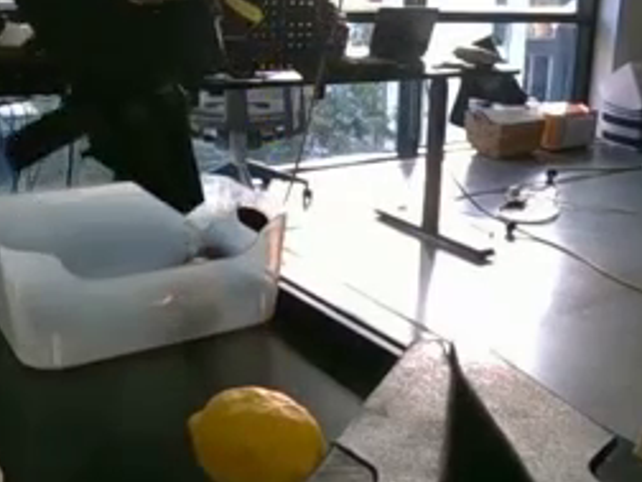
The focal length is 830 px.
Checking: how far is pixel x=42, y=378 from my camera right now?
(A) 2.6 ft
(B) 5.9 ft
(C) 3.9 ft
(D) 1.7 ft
D
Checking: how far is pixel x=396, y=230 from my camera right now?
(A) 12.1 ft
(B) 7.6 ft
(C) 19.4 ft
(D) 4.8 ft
A
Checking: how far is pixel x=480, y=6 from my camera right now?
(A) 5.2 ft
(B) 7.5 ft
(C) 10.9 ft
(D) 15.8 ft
D
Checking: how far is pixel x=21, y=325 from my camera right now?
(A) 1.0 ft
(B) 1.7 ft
B
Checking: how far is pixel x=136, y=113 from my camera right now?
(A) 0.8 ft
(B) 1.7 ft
B
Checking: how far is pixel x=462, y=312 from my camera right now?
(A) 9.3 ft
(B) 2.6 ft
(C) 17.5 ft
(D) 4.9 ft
A
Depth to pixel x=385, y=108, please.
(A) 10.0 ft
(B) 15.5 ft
B
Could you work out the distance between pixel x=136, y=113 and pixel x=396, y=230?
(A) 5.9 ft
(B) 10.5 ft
B
